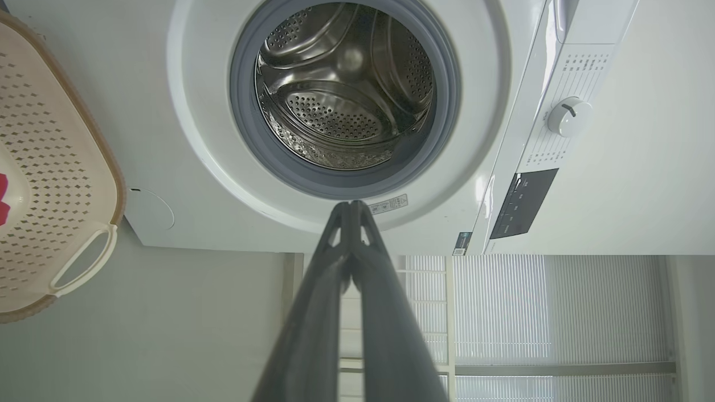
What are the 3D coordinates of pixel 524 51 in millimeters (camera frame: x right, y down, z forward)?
(215, -192, 349)

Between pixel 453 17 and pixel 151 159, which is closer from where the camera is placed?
pixel 453 17

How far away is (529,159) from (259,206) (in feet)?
1.587

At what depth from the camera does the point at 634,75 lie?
385 mm

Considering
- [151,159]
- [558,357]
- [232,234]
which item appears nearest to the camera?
[151,159]

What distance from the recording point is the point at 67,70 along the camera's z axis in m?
0.379

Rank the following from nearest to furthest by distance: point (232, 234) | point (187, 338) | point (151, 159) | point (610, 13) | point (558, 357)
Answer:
point (610, 13) < point (151, 159) < point (232, 234) < point (187, 338) < point (558, 357)

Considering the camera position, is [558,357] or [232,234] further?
[558,357]

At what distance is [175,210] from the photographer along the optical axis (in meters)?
0.541

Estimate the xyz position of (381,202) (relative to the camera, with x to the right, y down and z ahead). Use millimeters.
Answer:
(45, 3, 530)

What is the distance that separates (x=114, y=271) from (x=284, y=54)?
0.571m

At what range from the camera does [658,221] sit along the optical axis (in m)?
0.579

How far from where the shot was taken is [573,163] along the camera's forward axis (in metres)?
0.479

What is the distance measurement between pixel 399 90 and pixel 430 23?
0.096 m

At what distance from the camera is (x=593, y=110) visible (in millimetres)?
416

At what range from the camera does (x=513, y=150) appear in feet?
1.458

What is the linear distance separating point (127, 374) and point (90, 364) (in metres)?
0.118

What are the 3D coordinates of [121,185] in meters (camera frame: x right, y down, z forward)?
(-0.360, -0.024, 0.413)

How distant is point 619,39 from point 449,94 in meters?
0.229

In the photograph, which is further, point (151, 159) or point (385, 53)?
point (151, 159)

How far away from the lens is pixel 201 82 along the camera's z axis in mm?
404

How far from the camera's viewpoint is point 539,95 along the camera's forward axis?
39.0 centimetres

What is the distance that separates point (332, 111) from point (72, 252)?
0.416m
